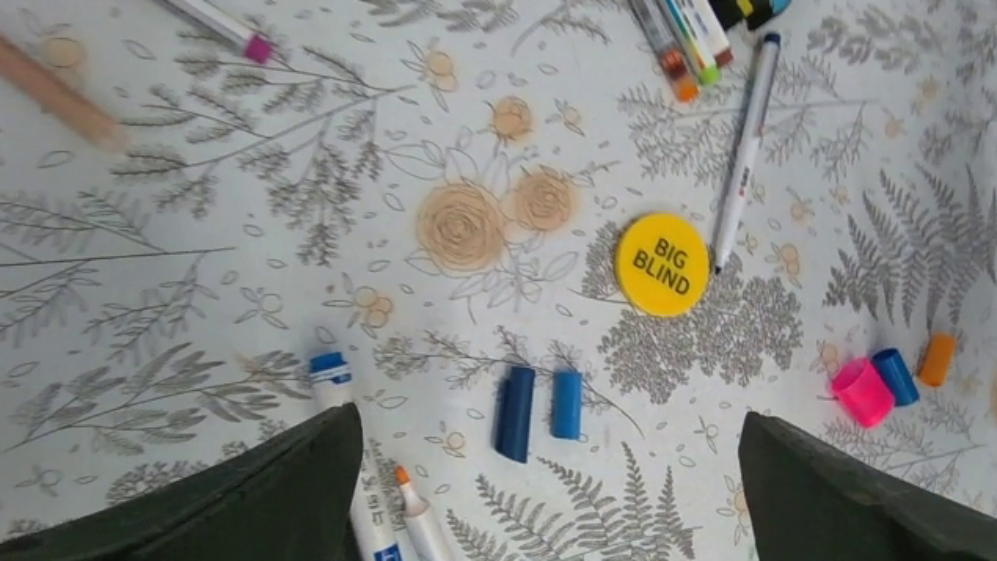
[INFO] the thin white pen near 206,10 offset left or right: left by 13.2 centimetres
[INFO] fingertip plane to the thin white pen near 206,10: 18.0 centimetres
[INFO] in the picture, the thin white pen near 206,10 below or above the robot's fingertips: above
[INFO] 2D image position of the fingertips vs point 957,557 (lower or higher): higher
